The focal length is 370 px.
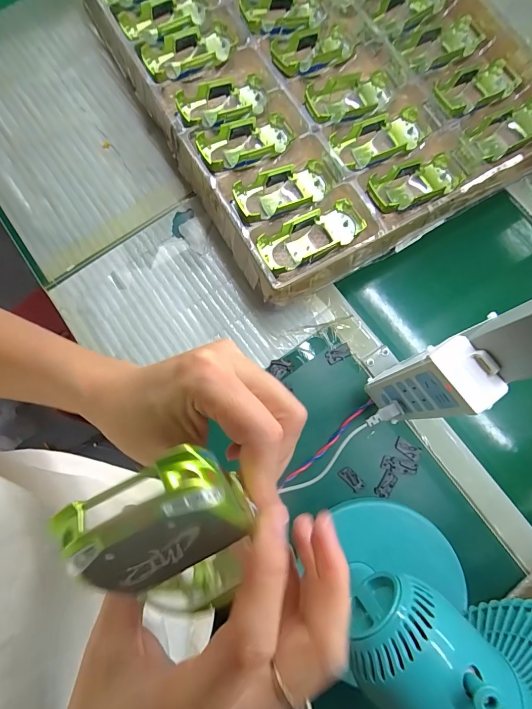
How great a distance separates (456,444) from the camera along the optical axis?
47.9 centimetres

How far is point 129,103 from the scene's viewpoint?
57.3 cm

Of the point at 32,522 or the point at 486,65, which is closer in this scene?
the point at 32,522

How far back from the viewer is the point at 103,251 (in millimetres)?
540

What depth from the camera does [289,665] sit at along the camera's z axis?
0.427ft

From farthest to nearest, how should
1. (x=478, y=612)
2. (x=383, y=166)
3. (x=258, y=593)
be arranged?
(x=383, y=166), (x=478, y=612), (x=258, y=593)

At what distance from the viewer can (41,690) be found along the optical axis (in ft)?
0.601

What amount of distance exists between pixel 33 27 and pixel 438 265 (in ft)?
2.611

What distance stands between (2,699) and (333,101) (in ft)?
2.118

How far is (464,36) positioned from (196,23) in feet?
1.256

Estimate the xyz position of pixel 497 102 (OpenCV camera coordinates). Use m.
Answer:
(0.316, -0.343, 0.504)

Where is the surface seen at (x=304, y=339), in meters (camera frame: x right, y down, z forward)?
(0.054, -0.021, 0.512)

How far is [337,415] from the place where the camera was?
0.487 metres

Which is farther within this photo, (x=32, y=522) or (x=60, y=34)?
(x=60, y=34)

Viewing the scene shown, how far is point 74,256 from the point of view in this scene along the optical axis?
1.769 feet

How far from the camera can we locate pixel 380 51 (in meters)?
0.529

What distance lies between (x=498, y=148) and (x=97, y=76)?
619mm

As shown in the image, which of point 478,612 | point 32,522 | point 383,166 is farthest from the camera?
point 383,166

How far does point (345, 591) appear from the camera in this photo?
0.136 metres

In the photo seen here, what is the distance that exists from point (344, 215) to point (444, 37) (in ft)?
1.063

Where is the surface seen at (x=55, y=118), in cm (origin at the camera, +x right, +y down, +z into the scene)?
(-34.1, -38.3, 59.1)

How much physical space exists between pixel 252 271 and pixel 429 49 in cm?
42.9

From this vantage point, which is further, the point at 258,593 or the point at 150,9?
the point at 150,9
